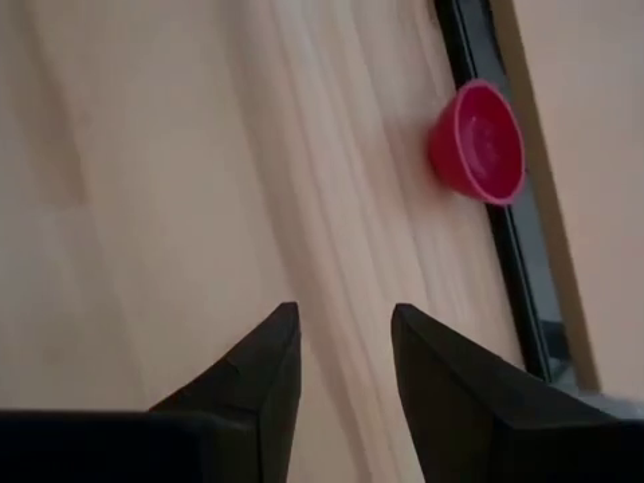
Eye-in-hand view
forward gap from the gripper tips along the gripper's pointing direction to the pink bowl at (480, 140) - 346 millimetres
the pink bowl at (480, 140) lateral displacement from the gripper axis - 167 millimetres to the right
